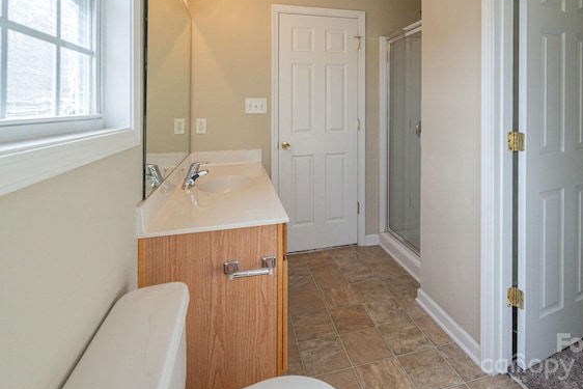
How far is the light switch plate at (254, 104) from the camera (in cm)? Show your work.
Edge pixels: (244, 106), (267, 106)
Physical size ≈ 18.7 cm
Apparent size = 267 − 244 = 23 px
Focal length ≈ 330 px
Depth = focal length × physical size / apparent size = 330 × 18.7 / 23 = 268.3 cm
